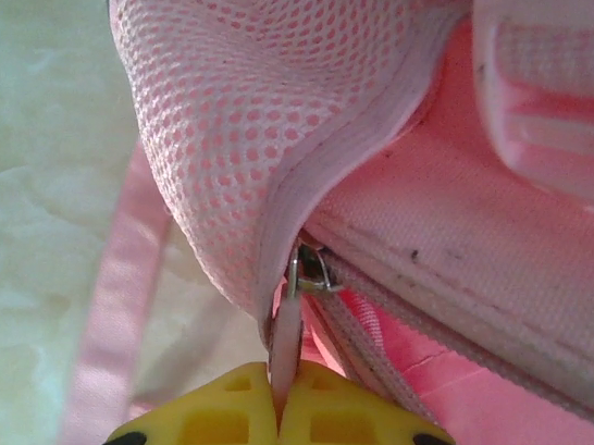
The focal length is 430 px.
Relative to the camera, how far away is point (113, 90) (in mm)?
222

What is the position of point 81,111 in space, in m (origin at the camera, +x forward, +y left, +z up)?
(0.214, 0.111, 0.057)

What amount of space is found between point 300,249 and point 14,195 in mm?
175

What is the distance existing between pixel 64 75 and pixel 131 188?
7.0cm

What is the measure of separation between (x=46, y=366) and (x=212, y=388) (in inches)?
5.55

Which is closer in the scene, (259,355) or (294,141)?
(294,141)

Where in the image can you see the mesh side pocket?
(227,120)

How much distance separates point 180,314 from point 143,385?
0.116 feet

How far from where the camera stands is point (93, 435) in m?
0.177

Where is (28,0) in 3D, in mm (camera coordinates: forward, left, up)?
(221, 143, 118)

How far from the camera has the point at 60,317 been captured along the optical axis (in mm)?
185

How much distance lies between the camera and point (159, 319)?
198mm

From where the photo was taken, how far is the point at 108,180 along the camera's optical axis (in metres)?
0.208

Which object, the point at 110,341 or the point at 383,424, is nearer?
the point at 383,424

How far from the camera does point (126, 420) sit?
0.182 meters

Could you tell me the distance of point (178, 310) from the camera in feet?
0.663

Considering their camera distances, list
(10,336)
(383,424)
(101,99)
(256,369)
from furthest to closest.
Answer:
(101,99)
(10,336)
(256,369)
(383,424)

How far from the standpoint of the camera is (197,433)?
2.73 inches
